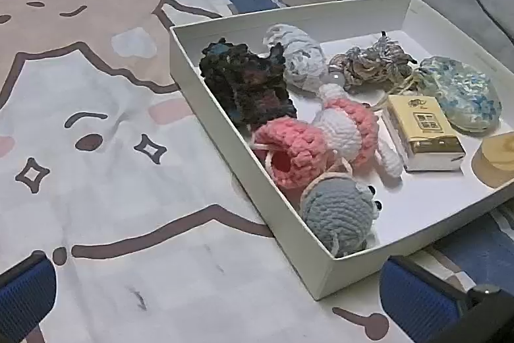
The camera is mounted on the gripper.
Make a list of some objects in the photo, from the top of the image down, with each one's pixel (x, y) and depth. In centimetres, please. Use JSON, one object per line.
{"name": "white yarn ball", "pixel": [306, 66], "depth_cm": 43.4}
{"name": "yellow small box", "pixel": [428, 141], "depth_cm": 38.8}
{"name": "pink crochet toy", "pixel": [297, 152], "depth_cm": 32.7}
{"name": "gray crochet toy", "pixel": [341, 211], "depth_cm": 30.5}

